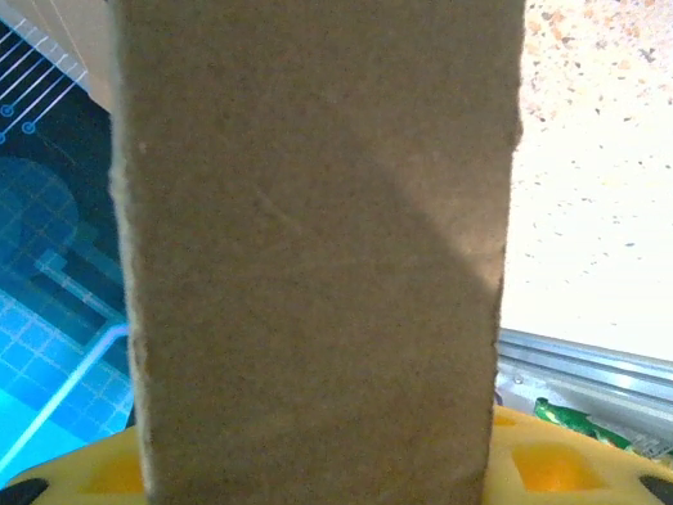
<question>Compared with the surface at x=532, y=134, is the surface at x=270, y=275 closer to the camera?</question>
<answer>yes</answer>
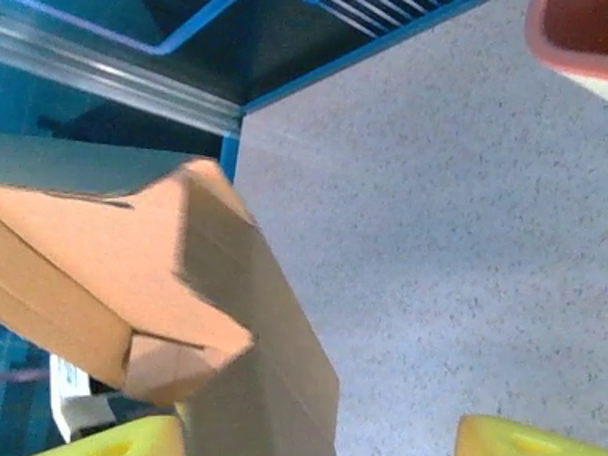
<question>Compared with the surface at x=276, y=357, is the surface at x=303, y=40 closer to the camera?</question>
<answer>no</answer>
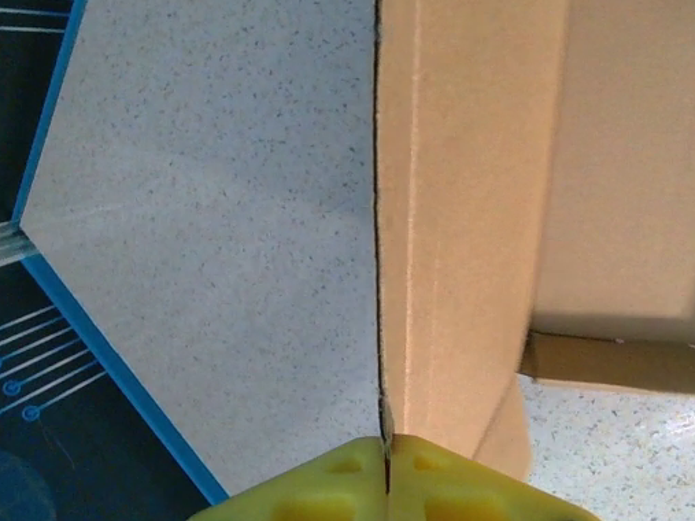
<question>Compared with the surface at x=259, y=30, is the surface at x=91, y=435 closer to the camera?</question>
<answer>no</answer>
